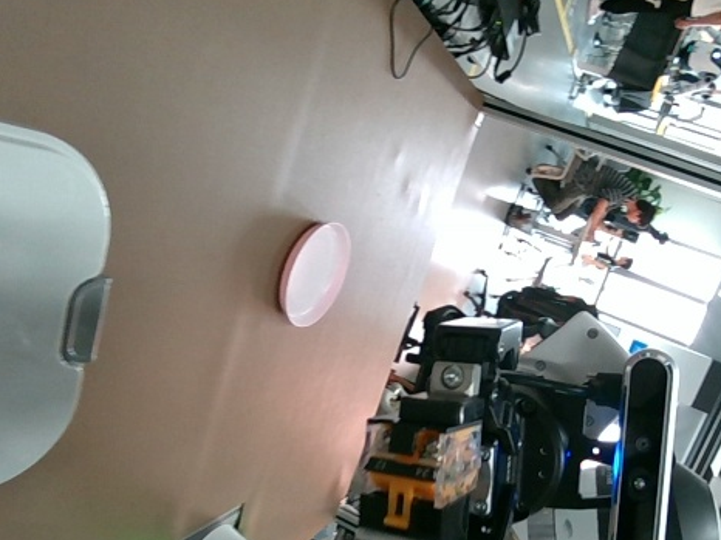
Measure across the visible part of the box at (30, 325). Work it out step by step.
True size ≈ 23.6 cm
Edge pixels: (30, 130), (30, 466)
Size in the image = 466 − 130 = 336 px
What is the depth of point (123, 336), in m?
0.68
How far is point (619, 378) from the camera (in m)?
0.33
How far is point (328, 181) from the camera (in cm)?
97.8
